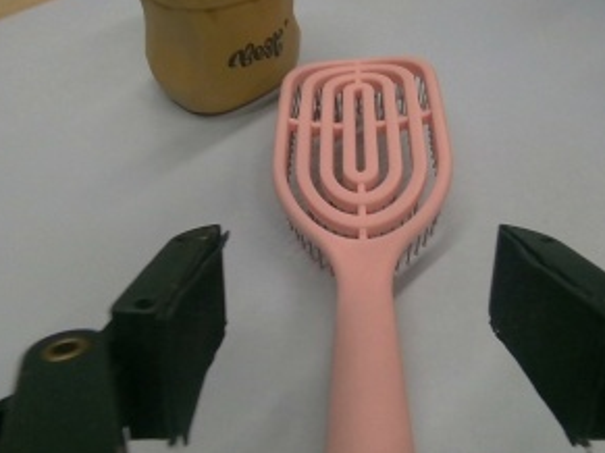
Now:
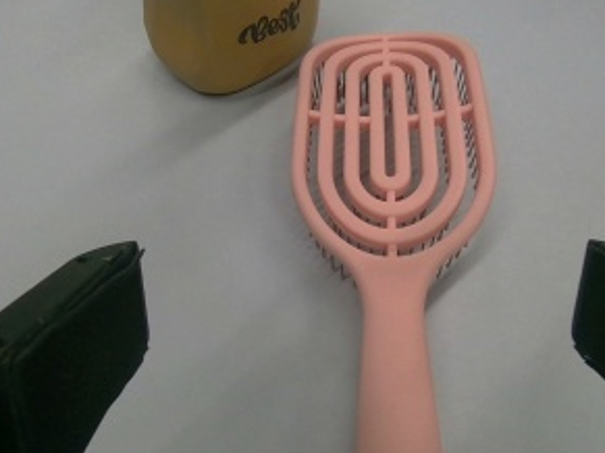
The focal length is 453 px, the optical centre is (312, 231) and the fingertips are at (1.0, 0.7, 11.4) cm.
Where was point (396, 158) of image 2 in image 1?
[365, 157]
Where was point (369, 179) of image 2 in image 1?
[341, 174]
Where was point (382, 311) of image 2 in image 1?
[353, 285]
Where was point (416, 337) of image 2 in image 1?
[384, 306]
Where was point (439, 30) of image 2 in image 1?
[406, 54]
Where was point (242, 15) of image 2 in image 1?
[231, 42]
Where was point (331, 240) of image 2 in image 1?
[309, 226]
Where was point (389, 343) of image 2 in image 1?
[360, 312]
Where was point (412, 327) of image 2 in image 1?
[380, 297]
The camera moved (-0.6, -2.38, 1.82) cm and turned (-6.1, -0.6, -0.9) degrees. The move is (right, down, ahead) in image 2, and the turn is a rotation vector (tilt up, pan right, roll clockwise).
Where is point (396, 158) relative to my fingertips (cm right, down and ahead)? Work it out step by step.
In image 1: (365, 157)
Lens distortion: small
Without the rotation = (365, 157) rotated by (6.1, 0.6, 0.9) degrees = (373, 107)
Parallax in y = 107 - 158 = -51 px
Pixels from centre = 107 - 231 = -124 px
Depth = (focal length * move down - pixels from centre * move ahead) / parallax = (453 * (-2.38) - (-124) * 1.82) / (-51) = (-1078.14 - (-225.68)) / (-51) = -852.46 / (-51) = 16.7 cm
Right of the camera = (x - centre x) * depth / focal length = (396 - 312) * 16.7 / 453 = 3.1 cm
Down from the camera = (y - centre y) * depth / focal length = (158 - 231) * 16.7 / 453 = -2.7 cm
From the fingertips = (right, down, depth) - fingertips = (3.1, -2.7, 16.7) - (1.0, 0.7, 11.4) = (2.1, -3.4, 5.3) cm
Between the fingers? no
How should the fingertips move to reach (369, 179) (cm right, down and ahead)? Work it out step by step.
In image 1: (341, 174)
Lens distortion: small
Without the rotation = (341, 174) rotated by (6.1, 0.6, 0.9) degrees = (348, 125)
Parallax in y = 125 - 179 = -54 px
Pixels from centre = 125 - 231 = -106 px
Depth = (focal length * move down - pixels from centre * move ahead) / parallax = (453 * (-2.38) - (-106) * 1.82) / (-54) = (-1078.14 - (-192.92)) / (-54) = -885.22 / (-54) = 16.4 cm
Right of the camera = (x - centre x) * depth / focal length = (369 - 312) * 16.4 / 453 = 2.1 cm
Down from the camera = (y - centre y) * depth / focal length = (179 - 231) * 16.4 / 453 = -1.9 cm
From the fingertips = (right, down, depth) - fingertips = (2.1, -1.9, 16.4) - (1.0, 0.7, 11.4) = (1.1, -2.6, 5.0) cm
Between the fingers? no
